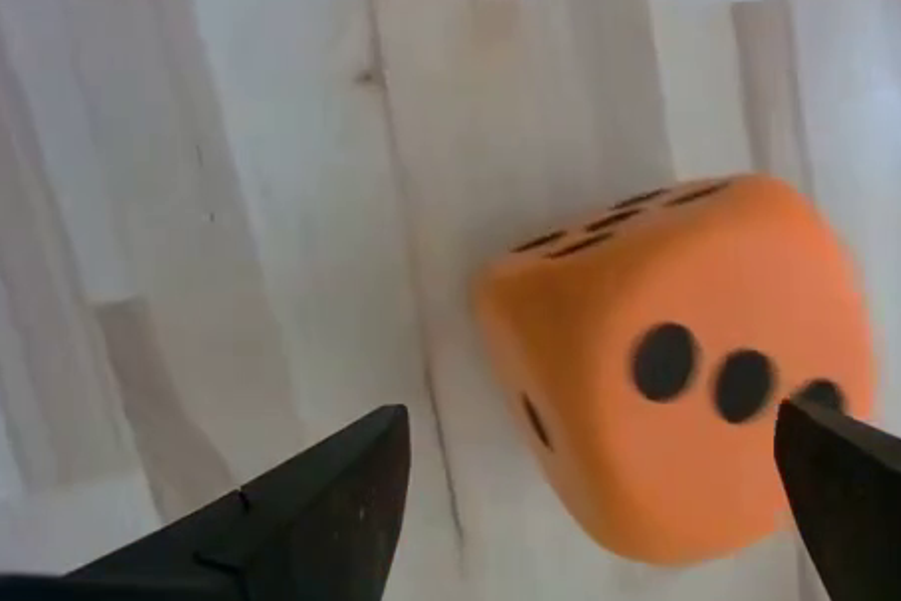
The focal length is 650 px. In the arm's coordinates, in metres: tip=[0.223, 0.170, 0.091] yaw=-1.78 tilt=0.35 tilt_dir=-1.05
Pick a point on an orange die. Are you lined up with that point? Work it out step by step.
Orange die: at (681, 395)
Going straight down, the gripper lands at: (560, 398)
Gap right in the image: about 0.026 m
Gap up in the image: about -0.001 m
Image right, in the arm's axes = (cos(yaw), sin(yaw)) = (cos(-1.78), sin(-1.78)) = (-0.208, -0.978)
Image up, in the arm's axes = (-sin(yaw), cos(yaw)) = (0.978, -0.208)
Move = gap right * image right + gap up * image up = 0.026 * (-0.208, -0.978) + (-0.001) * (0.978, -0.208) = (-0.006, -0.025) m
New position = tip + move = (0.223, 0.170) + (-0.006, -0.025) = (0.217, 0.145) m
Distance to move = sqrt((-0.006)^2 + (-0.025)^2) = 0.026 m
Lined up (within 0.02 m)? 0.026 >= 0.02, so no
